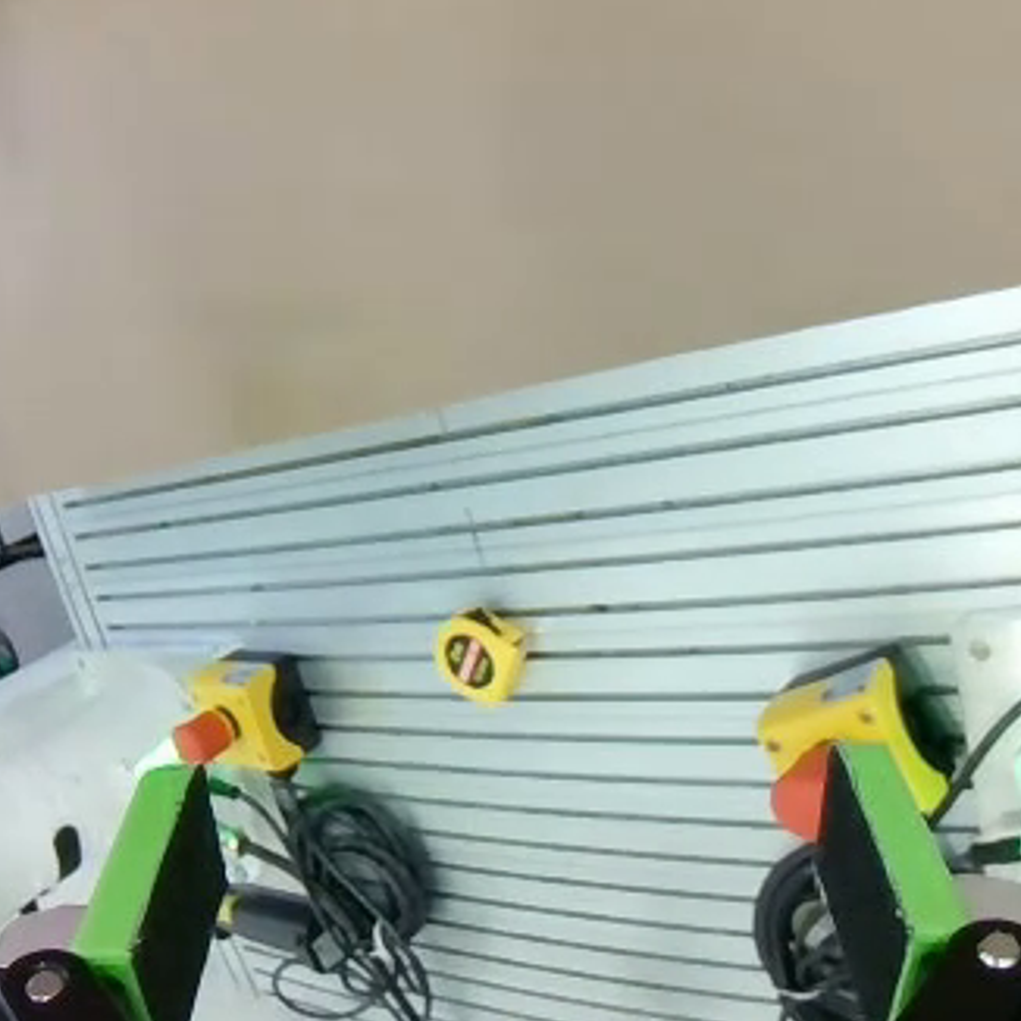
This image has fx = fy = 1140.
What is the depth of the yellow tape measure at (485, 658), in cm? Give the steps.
Physical size ≈ 6.0 cm
Edges: (439, 635), (520, 676)
Size in pixels = sqrt((520 - 439)^2 + (676 - 635)^2) = 91 px
Distance = focal length * physical size / size in pixels = 1140 * 6.0 / 91 = 75.2 cm
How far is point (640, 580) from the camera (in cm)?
65.8
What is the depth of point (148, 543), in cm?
92.8
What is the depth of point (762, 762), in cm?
65.4
